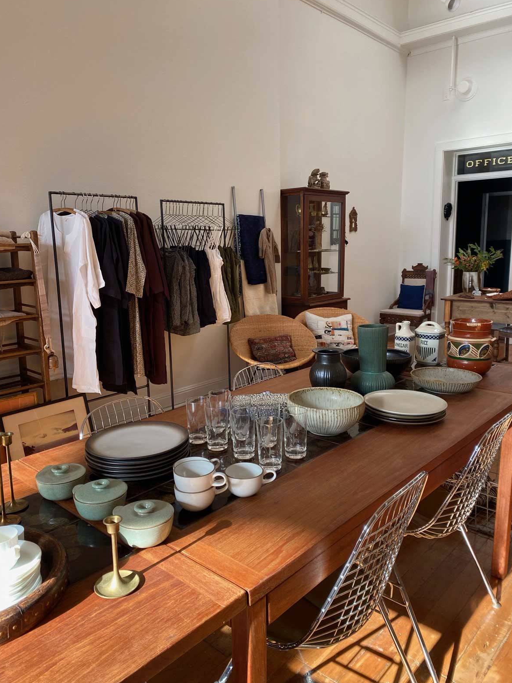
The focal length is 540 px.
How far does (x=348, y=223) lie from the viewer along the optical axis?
6.89 meters

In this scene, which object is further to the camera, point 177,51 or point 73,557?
point 177,51

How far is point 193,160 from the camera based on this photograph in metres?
4.59

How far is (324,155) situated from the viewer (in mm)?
6314

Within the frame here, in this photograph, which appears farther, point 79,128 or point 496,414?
point 79,128

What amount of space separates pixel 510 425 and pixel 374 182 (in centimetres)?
555

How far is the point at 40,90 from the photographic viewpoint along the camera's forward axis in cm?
349

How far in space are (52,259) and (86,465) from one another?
2.10m

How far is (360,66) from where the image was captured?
6727 mm

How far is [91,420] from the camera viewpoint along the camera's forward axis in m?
3.08

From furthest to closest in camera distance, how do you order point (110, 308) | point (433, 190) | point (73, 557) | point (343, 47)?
point (433, 190), point (343, 47), point (110, 308), point (73, 557)

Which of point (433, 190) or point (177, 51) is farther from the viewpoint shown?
point (433, 190)

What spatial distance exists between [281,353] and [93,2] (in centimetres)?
299

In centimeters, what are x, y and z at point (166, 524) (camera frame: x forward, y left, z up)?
(126, 21, -43)

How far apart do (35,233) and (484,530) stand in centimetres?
298

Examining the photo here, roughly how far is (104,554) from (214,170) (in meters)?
4.07

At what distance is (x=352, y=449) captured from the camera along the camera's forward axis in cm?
182

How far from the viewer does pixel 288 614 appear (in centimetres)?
155

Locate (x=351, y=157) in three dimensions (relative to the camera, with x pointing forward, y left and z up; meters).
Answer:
(6.76, -1.20, 2.32)

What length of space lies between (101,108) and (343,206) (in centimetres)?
302

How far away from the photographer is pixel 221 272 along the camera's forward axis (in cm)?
441

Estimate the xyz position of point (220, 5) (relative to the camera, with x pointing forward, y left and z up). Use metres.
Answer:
(4.65, 0.31, 2.90)

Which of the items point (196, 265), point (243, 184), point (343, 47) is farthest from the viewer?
point (343, 47)
